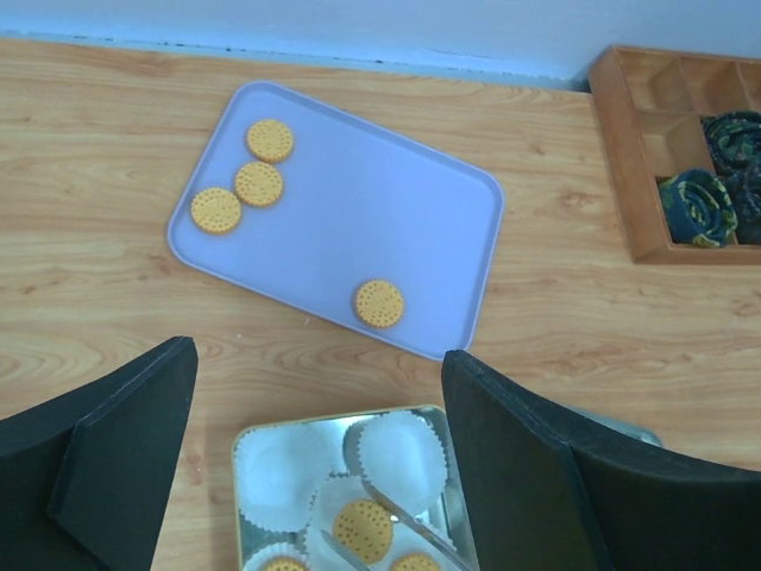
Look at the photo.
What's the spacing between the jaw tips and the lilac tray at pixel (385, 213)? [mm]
399 mm
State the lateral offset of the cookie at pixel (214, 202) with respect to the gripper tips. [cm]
10.5 cm left
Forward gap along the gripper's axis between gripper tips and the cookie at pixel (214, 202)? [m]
0.297 m
